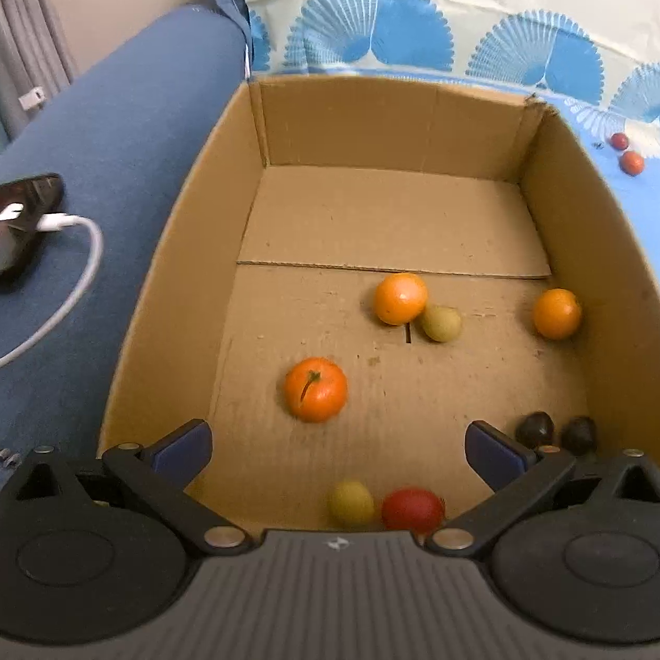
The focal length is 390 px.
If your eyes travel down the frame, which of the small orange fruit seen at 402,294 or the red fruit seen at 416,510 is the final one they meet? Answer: the red fruit
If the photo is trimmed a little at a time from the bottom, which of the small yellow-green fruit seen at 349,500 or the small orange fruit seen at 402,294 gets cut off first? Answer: the small yellow-green fruit
